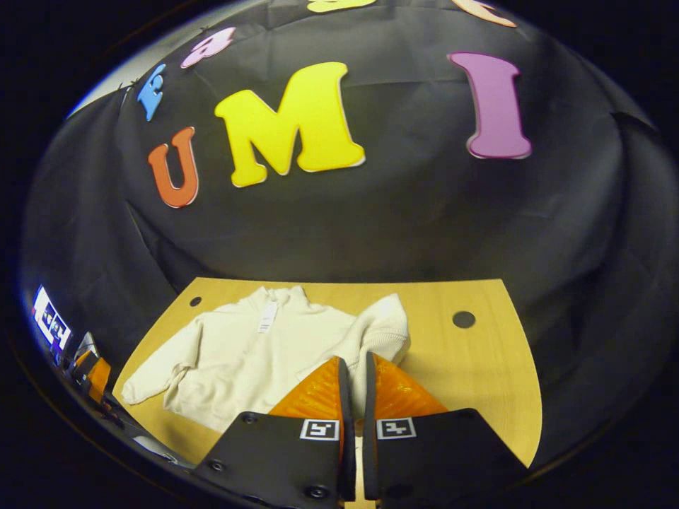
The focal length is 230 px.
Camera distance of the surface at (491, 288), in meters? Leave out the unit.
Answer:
0.508
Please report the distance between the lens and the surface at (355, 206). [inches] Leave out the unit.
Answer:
20.0
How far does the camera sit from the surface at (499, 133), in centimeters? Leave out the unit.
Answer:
31.3
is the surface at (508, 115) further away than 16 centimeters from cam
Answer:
yep
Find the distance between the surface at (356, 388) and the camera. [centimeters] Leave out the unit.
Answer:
9.8
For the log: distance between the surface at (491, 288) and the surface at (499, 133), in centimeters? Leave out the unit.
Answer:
44.4
